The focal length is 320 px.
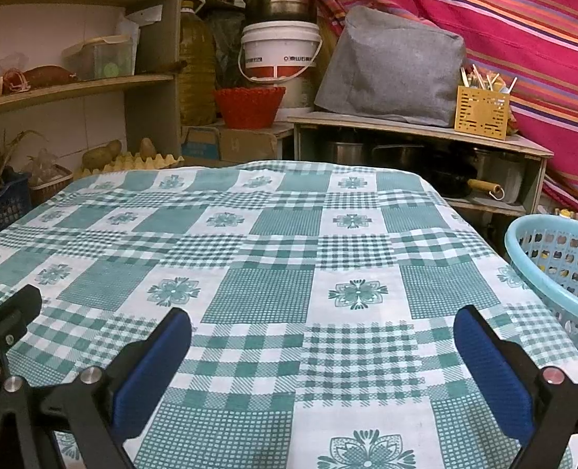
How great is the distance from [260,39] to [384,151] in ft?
1.972

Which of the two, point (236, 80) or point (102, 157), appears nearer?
point (102, 157)

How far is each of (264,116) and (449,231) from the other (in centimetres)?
73.9

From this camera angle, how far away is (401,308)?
0.784 feet

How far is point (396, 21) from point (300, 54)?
363 millimetres

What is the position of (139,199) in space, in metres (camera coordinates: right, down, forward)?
(-0.249, -0.055, 0.490)

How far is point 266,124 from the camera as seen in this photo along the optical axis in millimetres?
955

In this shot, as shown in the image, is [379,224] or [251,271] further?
[379,224]

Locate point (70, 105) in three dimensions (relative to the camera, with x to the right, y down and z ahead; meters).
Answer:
(-0.688, -0.377, 0.760)

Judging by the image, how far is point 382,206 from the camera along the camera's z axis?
0.435m

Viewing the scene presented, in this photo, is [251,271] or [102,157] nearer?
[251,271]

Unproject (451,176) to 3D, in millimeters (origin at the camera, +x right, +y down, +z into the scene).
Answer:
(459, -162, 815)

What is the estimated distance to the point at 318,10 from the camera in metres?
1.061

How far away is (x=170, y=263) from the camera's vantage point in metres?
0.313

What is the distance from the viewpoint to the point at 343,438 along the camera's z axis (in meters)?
0.143

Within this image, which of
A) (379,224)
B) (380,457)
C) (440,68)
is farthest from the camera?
(440,68)

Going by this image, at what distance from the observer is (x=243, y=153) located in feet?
2.883

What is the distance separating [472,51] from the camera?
0.870m

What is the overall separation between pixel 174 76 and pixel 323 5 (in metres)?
0.706

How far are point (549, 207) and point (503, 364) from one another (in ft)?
4.627

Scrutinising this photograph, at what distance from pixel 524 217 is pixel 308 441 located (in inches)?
14.35

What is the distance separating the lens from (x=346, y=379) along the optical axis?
182mm

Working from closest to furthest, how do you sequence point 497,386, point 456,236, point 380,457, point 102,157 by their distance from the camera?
point 497,386 < point 380,457 < point 456,236 < point 102,157
